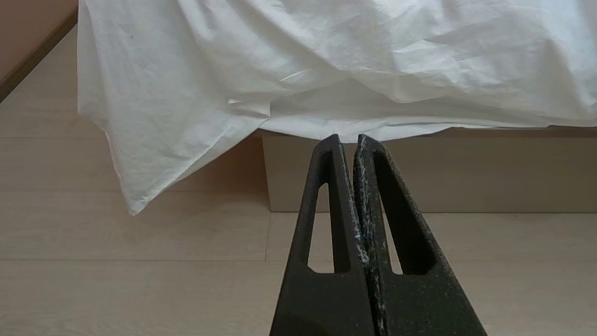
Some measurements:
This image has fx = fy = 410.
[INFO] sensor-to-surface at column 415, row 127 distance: 63.5 cm
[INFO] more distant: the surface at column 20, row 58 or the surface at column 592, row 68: the surface at column 20, row 58
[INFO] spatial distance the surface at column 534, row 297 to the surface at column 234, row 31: 70.8 cm
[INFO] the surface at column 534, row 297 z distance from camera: 75.2 cm
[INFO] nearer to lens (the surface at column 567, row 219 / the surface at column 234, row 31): the surface at column 234, row 31
